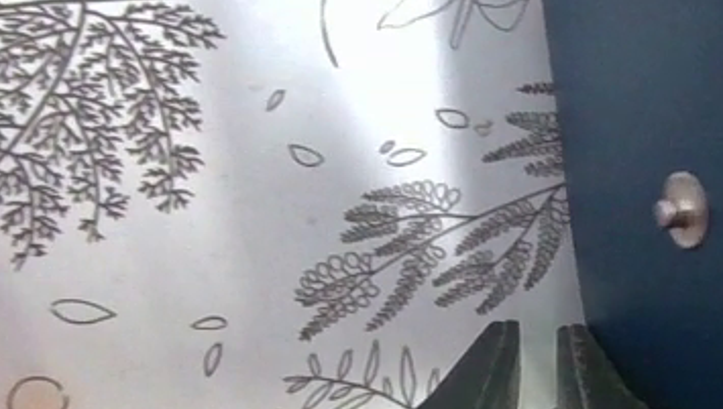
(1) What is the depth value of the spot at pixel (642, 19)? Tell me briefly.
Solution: 4.0 inches or so.
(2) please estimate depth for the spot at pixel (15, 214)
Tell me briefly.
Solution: The depth is 5.4 inches.
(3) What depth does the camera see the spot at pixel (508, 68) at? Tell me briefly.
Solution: The depth is 5.9 inches.
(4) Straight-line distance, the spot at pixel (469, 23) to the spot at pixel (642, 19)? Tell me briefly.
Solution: Around 2.0 inches.
